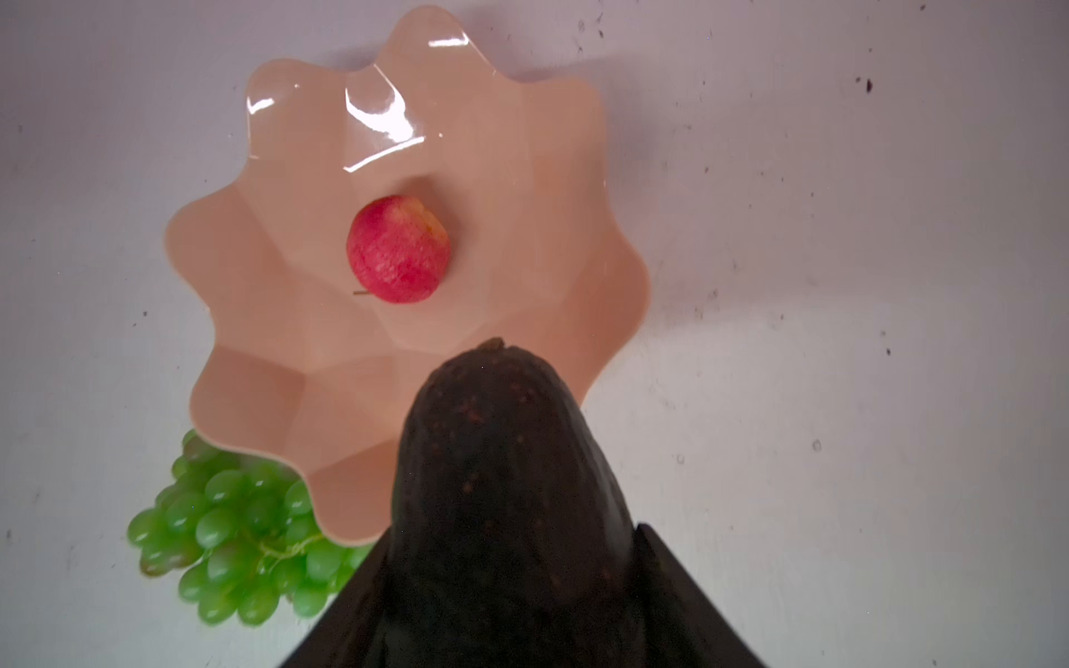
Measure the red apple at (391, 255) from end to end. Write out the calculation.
True size ≈ 5.5 cm
Opposite edges: (362, 285), (433, 214)
Size in the image = √((433 - 362)² + (285 - 214)²) = 100 px
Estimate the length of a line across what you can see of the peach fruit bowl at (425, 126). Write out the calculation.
True size ≈ 25.1 cm
Opposite edges: (196, 383), (602, 112)
Size in the image = √((602 - 196)² + (383 - 112)²) = 488 px
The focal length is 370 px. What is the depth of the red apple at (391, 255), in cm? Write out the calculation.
Distance from the camera = focal length · true size / size in the image = 370 · 5.5 / 100 = 20.4 cm
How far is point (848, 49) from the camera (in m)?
0.234
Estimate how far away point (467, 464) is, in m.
0.067
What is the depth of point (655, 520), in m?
0.228
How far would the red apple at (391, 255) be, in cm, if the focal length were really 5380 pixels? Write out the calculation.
Distance from the camera = focal length · true size / size in the image = 5380 · 5.5 / 100 = 295.9 cm
